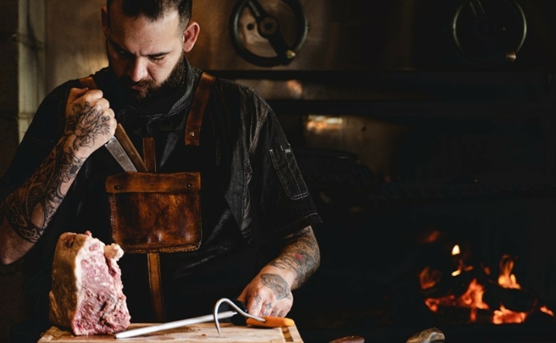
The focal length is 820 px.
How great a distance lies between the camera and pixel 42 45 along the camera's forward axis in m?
3.72

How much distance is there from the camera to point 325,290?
11.6 feet

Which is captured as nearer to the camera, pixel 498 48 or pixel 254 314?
pixel 254 314

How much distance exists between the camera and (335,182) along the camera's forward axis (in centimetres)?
351

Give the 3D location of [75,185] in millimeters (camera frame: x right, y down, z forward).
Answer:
(-567, 40, 2294)

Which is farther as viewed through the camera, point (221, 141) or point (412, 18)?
point (412, 18)

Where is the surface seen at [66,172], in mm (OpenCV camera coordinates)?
(-548, 2, 2130)

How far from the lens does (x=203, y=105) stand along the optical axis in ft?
7.66

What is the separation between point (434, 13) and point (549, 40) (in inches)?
19.4

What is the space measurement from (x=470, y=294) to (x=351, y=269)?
0.52 m

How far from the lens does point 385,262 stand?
3.56 meters

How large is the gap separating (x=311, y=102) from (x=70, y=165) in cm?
159

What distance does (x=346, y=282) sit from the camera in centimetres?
354

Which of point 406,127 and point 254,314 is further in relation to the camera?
point 406,127

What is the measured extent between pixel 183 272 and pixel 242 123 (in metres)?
0.46

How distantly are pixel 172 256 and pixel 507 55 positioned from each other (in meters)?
1.77

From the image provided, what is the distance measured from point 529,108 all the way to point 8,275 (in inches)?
95.1

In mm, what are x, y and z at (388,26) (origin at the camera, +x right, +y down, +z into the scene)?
(456, -599, 3382)

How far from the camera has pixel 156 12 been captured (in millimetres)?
2179

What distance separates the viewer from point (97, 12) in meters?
3.67

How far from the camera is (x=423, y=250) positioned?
11.7ft
